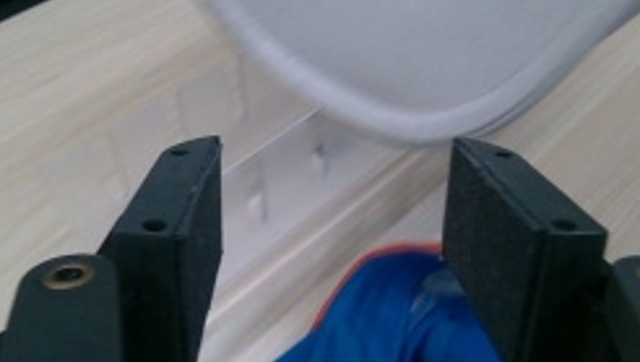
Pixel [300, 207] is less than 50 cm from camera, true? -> Yes
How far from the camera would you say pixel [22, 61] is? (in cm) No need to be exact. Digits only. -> 42
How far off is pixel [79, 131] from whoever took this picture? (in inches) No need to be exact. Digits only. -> 14
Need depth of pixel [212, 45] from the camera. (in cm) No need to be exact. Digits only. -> 42
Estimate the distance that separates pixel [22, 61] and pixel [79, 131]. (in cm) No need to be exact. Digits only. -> 11
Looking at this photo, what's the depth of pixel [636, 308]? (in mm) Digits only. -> 67
